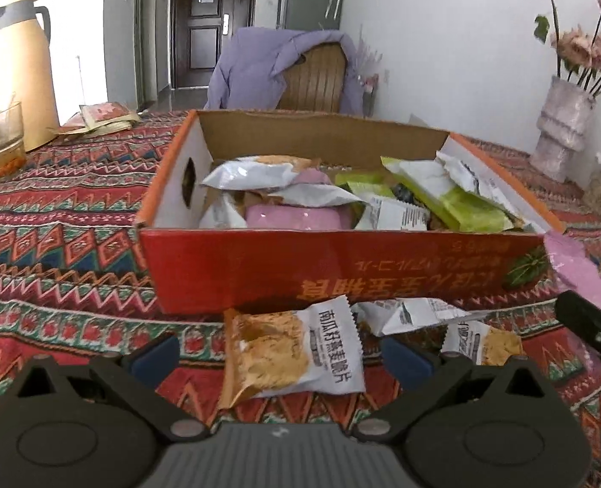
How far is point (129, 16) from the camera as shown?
2149mm

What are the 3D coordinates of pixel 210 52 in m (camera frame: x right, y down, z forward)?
(-1.210, -2.707, 3.761)

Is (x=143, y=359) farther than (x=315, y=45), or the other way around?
(x=315, y=45)

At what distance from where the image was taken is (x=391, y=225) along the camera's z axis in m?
0.236

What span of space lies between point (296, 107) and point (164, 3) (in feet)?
12.391

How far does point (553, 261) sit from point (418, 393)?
143 millimetres

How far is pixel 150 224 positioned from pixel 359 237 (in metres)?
0.110

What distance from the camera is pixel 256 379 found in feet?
0.483

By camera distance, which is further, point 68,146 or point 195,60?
point 195,60

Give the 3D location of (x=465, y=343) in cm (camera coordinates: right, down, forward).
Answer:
(10.4, 6.0, 17.3)

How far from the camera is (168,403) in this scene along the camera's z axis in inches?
2.49

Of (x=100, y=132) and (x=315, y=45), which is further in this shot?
(x=315, y=45)

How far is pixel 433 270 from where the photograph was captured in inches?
7.70

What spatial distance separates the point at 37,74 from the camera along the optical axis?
34.4 cm

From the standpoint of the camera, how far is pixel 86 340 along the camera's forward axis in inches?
6.37

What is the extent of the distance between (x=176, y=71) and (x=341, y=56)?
382.1 cm

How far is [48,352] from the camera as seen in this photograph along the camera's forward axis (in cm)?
14.8

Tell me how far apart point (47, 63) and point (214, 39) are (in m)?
4.227

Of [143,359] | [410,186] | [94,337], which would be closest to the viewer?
[143,359]

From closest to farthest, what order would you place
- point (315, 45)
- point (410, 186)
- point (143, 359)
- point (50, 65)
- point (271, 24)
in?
point (143, 359)
point (410, 186)
point (50, 65)
point (315, 45)
point (271, 24)

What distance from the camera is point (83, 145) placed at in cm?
40.5

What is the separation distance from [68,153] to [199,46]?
14.248 feet

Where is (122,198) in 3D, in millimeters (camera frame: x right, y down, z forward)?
(-182, -49, 290)
